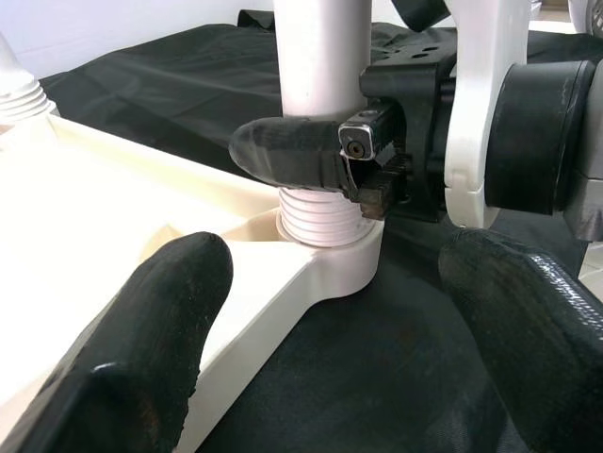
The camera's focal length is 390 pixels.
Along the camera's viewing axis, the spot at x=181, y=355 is 7 centimetres out.
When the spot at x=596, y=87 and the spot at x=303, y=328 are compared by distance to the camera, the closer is the spot at x=596, y=87.
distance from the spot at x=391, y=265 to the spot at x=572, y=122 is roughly 13 centimetres
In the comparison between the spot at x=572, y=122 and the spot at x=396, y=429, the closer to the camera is the spot at x=572, y=122.
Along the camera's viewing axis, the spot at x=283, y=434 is 15 centimetres out.
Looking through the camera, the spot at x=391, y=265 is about 22 centimetres away.
